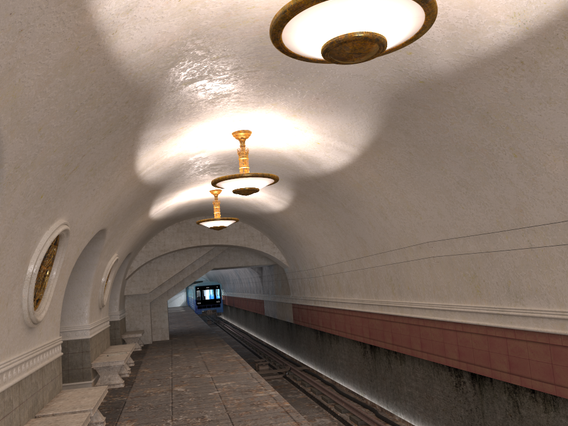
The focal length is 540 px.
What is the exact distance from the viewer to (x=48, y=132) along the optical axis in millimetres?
4158

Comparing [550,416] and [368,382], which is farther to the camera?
[368,382]

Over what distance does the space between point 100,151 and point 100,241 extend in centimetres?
429

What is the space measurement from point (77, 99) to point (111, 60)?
16.5 inches

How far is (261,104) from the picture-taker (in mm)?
6867

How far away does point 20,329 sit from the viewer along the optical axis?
544cm

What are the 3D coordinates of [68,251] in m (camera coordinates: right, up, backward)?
(-2.85, -0.51, -7.08)

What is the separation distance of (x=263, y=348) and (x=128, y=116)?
55.3 feet

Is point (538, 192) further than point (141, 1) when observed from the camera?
Yes

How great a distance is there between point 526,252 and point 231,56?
389cm

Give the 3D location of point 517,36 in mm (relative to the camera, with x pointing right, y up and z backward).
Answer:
(1851, 1395, -4312)

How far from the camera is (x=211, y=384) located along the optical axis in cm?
970

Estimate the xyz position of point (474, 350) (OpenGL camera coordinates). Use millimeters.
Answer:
(2616, -1891, -7422)

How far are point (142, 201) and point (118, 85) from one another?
228 inches

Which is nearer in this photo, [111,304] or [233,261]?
[111,304]

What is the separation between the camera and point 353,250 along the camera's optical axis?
11378mm

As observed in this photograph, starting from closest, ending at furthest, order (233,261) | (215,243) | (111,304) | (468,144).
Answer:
(468,144) → (111,304) → (215,243) → (233,261)

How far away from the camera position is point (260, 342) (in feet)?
80.1

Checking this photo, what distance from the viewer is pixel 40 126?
3962mm

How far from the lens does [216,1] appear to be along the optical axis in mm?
4090

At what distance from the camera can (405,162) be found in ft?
24.0

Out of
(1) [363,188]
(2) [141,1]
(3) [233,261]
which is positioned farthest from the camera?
(3) [233,261]

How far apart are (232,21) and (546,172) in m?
3.32
